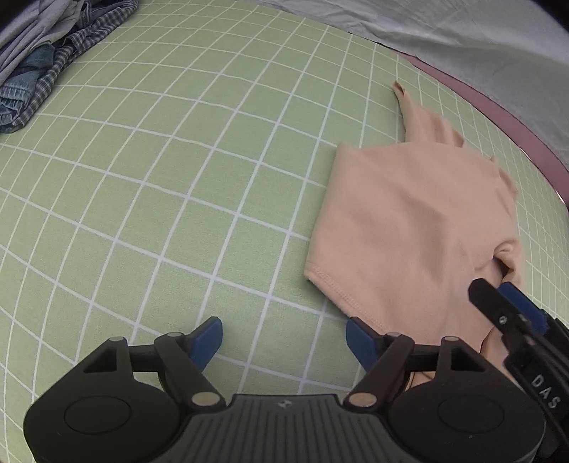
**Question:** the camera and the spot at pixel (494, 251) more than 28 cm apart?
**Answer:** No.

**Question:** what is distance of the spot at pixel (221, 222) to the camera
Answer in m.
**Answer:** 0.174

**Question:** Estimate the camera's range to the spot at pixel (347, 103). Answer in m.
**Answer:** 0.232

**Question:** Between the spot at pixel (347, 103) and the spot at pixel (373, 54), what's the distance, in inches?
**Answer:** 6.2

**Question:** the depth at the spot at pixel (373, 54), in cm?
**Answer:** 28.1

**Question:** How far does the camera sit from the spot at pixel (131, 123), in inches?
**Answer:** 7.1

